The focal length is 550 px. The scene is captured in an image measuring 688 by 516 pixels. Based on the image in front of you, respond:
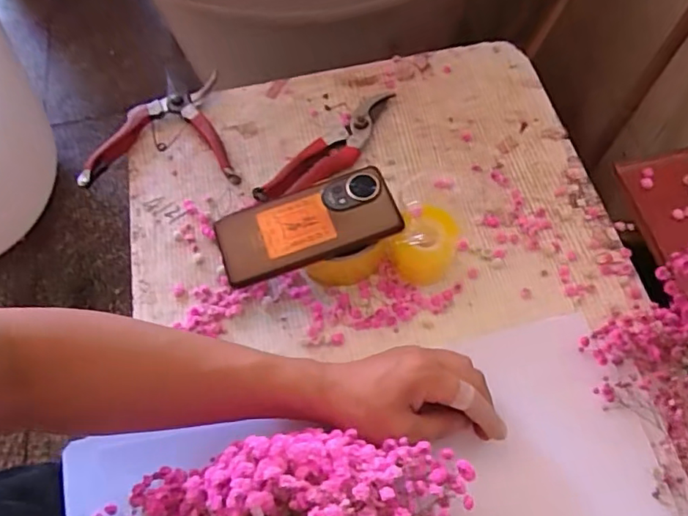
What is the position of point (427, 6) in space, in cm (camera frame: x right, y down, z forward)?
(12.4, -37.4, 82.0)

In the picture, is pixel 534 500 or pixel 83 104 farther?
pixel 83 104

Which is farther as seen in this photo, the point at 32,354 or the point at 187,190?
the point at 187,190

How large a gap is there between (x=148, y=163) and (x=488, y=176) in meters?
0.371

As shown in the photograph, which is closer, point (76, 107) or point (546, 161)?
point (546, 161)

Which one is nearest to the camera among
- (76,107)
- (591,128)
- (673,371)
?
(673,371)

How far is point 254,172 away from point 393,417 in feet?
1.015

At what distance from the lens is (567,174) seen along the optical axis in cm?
57.5

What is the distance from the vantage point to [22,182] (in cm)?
127.1

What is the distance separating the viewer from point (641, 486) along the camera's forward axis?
424 mm

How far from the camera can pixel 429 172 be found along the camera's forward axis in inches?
23.29

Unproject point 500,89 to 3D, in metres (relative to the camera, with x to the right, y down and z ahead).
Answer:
(0.178, -0.192, 0.629)

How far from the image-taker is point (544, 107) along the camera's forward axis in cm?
62.5

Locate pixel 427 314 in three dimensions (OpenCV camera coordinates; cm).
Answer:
(7.7, 5.2, 51.1)

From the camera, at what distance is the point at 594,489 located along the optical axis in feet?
1.422

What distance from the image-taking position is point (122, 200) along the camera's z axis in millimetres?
1399

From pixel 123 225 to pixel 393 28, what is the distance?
0.857 m

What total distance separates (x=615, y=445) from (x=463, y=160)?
1.019 feet

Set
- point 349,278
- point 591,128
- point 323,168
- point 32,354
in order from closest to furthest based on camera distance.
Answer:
1. point 32,354
2. point 349,278
3. point 323,168
4. point 591,128

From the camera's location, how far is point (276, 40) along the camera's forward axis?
0.823 meters

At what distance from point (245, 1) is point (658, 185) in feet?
1.878

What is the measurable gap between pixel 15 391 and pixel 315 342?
0.776 ft

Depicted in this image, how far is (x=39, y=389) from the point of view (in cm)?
36.9
